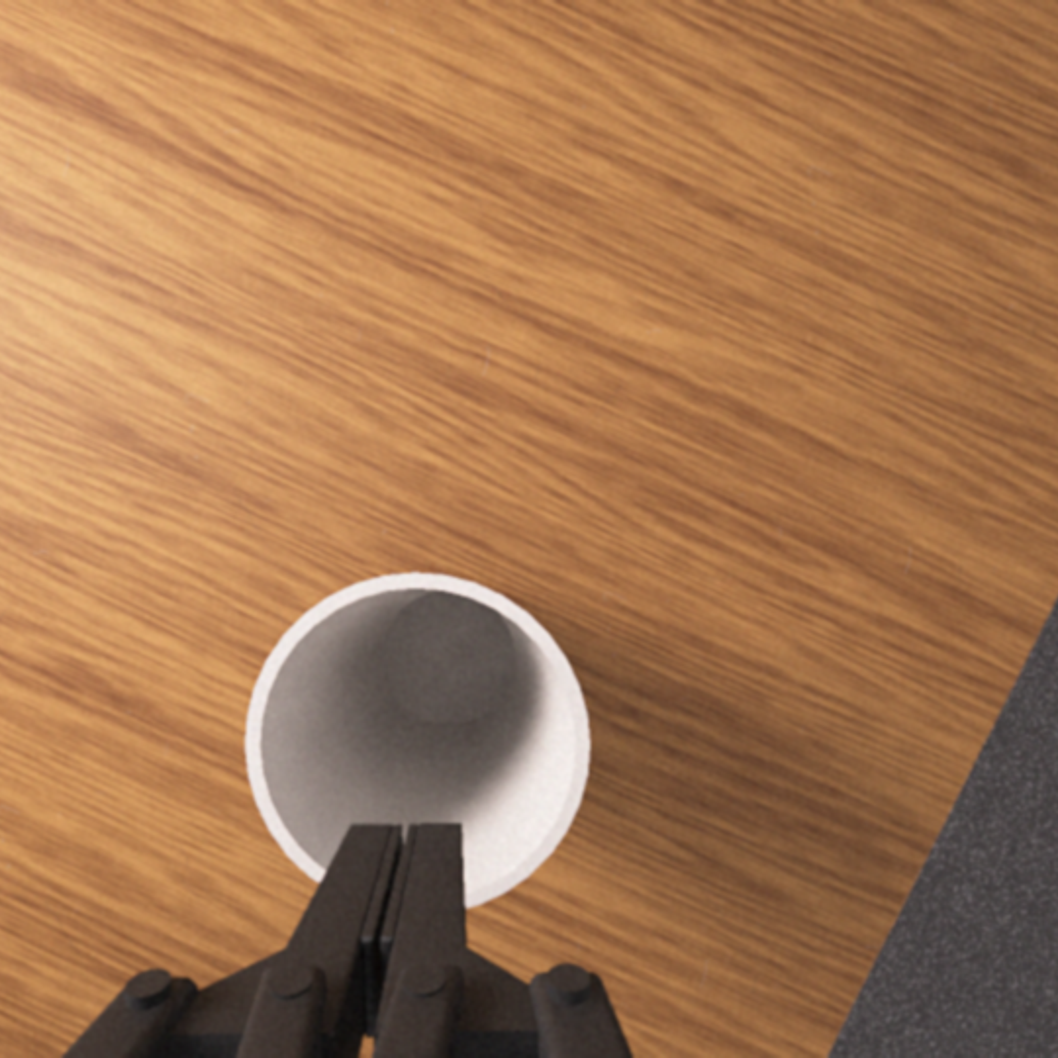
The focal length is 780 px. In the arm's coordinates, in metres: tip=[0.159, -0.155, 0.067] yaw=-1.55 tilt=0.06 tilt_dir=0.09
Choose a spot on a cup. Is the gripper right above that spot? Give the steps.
Cup: pixel (420, 727)
Where the gripper would land: (457, 676)
Gap right in the picture ≈ -0.011 m
Gap up in the picture ≈ -0.015 m
Picture right, in the arm's axes = (cos(yaw), sin(yaw)) = (cos(-1.55), sin(-1.55)) = (0.021, -1.000)
Picture up, in the arm's axes = (-sin(yaw), cos(yaw)) = (1.000, 0.021)
Move = gap right × picture right + gap up × picture up = -0.011 × (0.021, -1.000) + (-0.015) × (1.000, 0.021) = (-0.015, 0.011) m
Target = tip + move = (0.159, -0.155) + (-0.015, 0.011) = (0.144, -0.144) m
Distance to move = √((-0.015)² + 0.011²) = 0.019 m
Lined up (within 0.02 m)? 0.019 < 0.02, so yes
